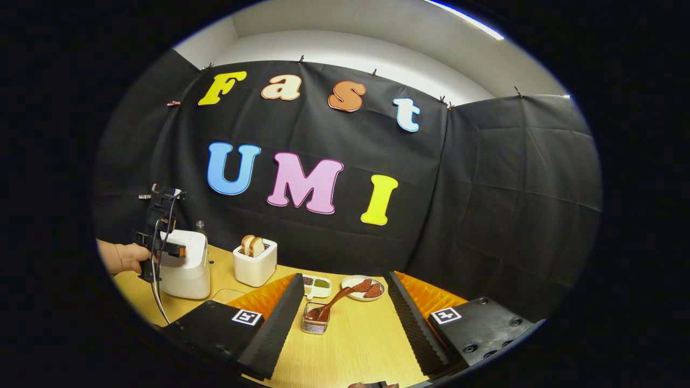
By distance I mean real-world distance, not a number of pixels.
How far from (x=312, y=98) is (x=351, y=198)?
0.680 metres

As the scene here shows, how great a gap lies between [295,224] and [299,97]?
0.805 metres

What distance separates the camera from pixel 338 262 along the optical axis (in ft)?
2.994

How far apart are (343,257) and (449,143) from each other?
1.080 m

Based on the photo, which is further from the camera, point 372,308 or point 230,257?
point 230,257

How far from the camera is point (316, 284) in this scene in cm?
64.7

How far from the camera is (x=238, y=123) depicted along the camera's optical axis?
760mm

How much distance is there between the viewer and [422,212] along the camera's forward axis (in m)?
0.985

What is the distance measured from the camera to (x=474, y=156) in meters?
0.780

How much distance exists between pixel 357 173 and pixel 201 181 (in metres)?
0.923

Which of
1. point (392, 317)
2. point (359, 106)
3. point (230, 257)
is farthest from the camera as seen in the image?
point (359, 106)

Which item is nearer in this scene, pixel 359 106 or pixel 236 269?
pixel 236 269

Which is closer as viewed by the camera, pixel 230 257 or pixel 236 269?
pixel 236 269

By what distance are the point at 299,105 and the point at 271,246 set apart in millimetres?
827

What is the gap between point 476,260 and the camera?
0.612 m

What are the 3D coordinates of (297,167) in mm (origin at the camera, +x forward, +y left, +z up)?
(844, 243, 177)

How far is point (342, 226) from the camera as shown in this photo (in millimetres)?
901

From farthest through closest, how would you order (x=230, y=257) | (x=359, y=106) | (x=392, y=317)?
(x=359, y=106)
(x=230, y=257)
(x=392, y=317)

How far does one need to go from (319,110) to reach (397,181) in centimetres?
62.6

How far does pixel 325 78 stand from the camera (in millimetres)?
812

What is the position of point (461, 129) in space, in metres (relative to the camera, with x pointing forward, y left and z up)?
(0.892, -0.783, 0.527)

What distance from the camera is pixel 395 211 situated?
0.948 m

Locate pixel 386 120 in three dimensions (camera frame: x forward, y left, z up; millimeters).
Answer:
(912, -243, 518)
